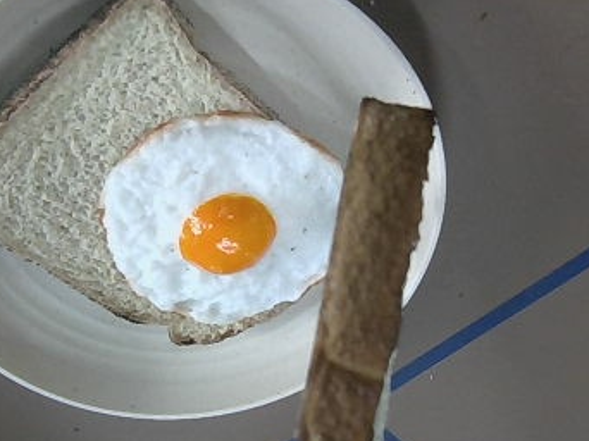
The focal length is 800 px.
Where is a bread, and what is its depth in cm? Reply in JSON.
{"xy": [391, 142], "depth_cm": 17.0}
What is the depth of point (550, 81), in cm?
30.7
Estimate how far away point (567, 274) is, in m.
0.364
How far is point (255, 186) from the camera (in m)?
0.284
